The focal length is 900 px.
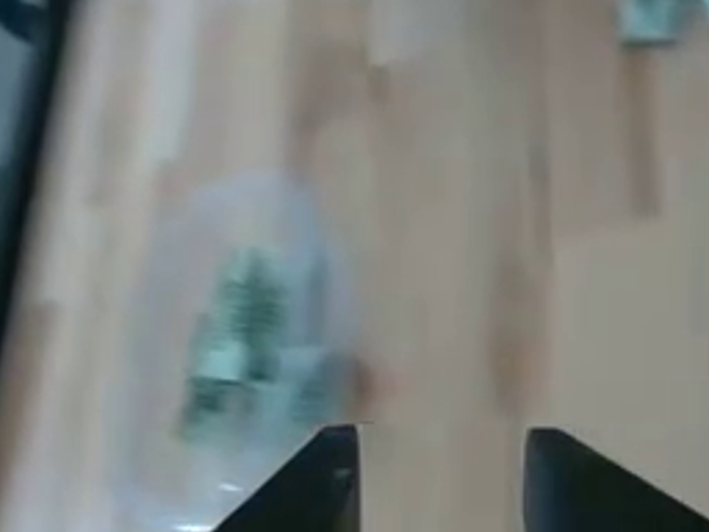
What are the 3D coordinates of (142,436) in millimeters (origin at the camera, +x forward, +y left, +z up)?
(451, 107, -86)

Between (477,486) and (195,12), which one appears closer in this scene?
(477,486)

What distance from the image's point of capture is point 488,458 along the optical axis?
1.047 ft

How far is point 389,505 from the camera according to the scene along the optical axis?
0.338 meters

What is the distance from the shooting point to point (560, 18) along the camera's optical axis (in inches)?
14.64

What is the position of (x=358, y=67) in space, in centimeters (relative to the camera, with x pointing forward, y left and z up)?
(44.2, -0.2, 9.6)

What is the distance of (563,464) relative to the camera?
93 mm

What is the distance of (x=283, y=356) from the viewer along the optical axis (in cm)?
37.9

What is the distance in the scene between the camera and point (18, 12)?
71.0cm

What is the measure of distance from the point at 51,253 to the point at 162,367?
151mm

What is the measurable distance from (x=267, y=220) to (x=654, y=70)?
196mm

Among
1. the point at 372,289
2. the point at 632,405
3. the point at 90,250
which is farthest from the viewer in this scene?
the point at 90,250

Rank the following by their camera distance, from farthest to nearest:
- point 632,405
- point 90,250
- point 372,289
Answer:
point 90,250 > point 372,289 > point 632,405

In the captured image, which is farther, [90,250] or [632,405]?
[90,250]

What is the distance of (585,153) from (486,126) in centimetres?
5.1

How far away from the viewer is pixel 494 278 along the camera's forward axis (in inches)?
13.62

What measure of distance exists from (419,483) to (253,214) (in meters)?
0.178

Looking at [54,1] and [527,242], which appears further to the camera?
[54,1]

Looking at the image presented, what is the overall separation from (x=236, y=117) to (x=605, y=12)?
21.2 centimetres

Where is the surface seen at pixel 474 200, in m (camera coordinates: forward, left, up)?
(0.366, -0.049, 0.026)

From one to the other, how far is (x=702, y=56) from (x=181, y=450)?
0.926ft

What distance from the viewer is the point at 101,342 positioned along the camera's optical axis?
0.502 meters

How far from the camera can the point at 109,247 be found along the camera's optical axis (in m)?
0.526
